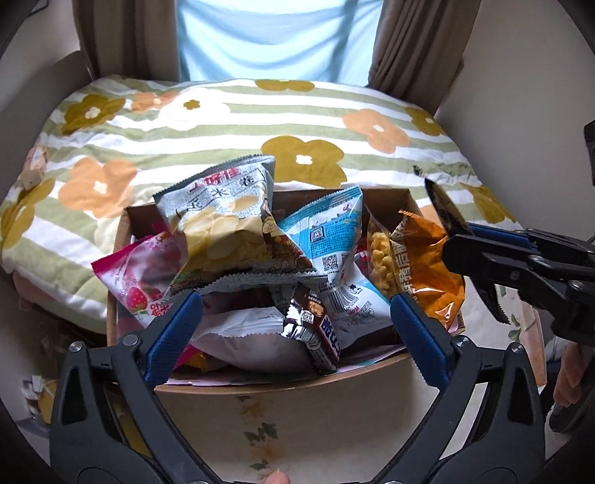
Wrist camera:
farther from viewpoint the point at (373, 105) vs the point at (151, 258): point at (373, 105)
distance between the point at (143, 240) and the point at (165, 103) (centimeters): 87.8
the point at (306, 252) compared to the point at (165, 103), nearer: point at (306, 252)
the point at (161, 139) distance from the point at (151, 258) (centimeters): 66.3
